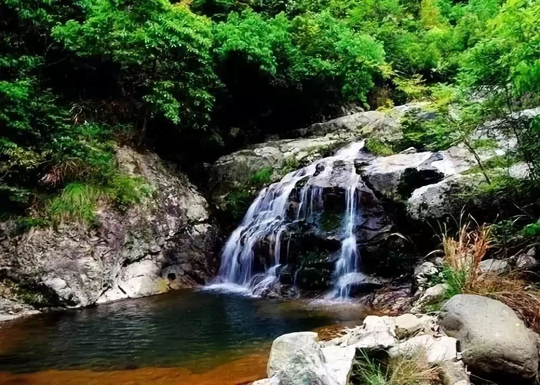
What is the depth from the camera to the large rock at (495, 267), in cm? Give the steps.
Edges: (478, 265), (509, 266)
Actual span across the line of sight ≈ 34.9 cm
Apparent span = √((509 - 478)² + (266 - 265)²) = 31 px
Focal length ≈ 460 px
Distance = focal length · actual span / apparent span = 460 · 34.9 / 31 = 517.9 cm
